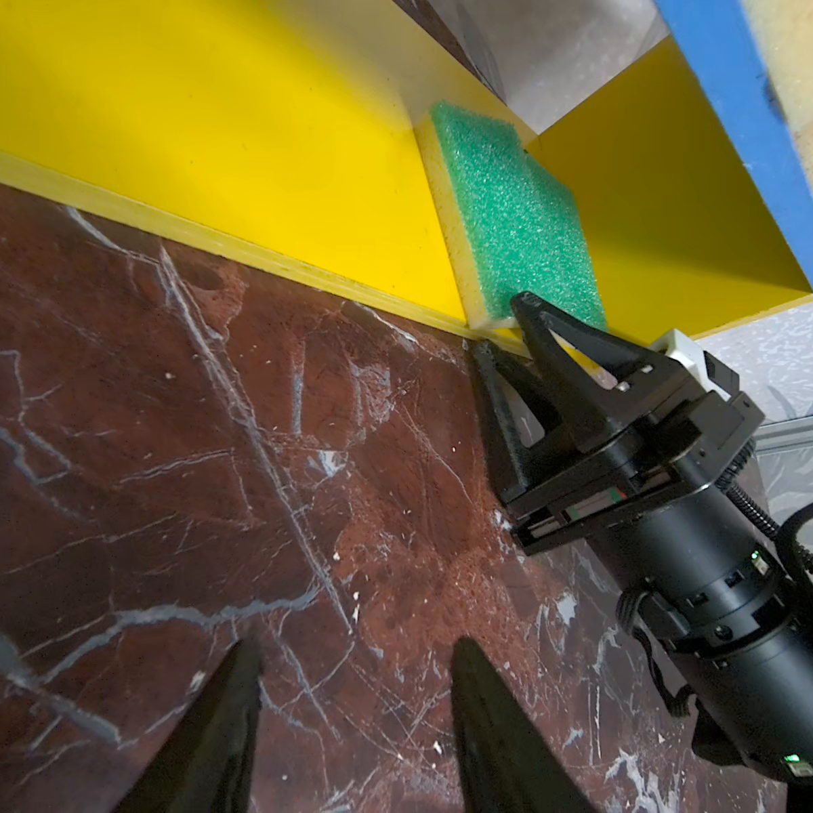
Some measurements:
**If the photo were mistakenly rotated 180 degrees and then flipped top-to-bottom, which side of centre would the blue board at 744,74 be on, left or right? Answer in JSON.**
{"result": "left"}

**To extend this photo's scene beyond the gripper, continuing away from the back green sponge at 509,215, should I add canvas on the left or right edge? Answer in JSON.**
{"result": "left"}

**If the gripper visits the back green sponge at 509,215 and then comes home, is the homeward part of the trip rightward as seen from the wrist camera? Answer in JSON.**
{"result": "no"}

